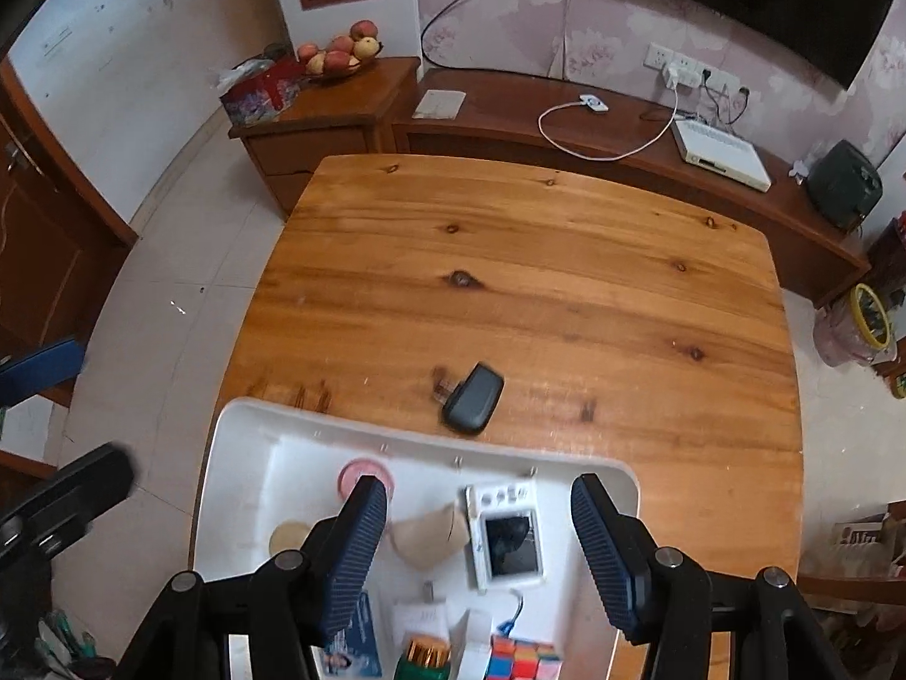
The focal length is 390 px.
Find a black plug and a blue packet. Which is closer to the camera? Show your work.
Black plug: pixel (473, 399), depth ≈ 31.4 cm
Blue packet: pixel (356, 645), depth ≈ 23.9 cm
Compare the depths: 23.9 < 31.4
Closer: blue packet
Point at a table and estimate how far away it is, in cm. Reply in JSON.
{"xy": [537, 267], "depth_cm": 38.5}
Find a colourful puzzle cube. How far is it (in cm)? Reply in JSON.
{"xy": [522, 676], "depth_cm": 21.8}
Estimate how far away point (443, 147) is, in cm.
96.4
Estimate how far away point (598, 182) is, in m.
0.43
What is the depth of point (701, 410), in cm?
34.0
